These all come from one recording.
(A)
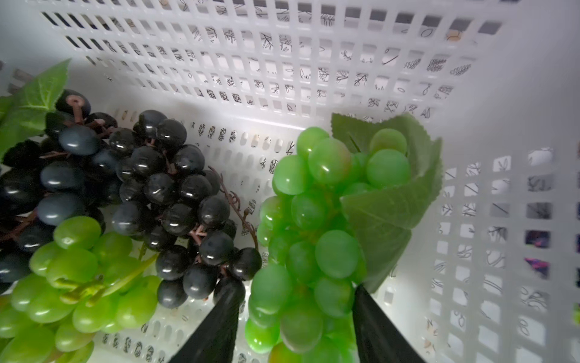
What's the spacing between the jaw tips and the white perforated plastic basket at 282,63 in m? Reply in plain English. Measured at the fingertips, my distance to the white perforated plastic basket at 282,63 is 0.118 metres.
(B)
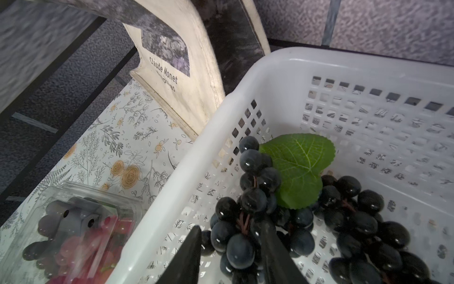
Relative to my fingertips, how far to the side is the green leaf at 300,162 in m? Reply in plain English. To be in line with the green leaf at 300,162, the fingertips should slide 0.061 metres to the right.
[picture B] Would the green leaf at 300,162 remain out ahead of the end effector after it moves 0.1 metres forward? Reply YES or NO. NO
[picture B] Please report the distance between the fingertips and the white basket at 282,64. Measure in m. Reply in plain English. The white basket at 282,64 is located 0.131 metres from the end effector's fingertips.
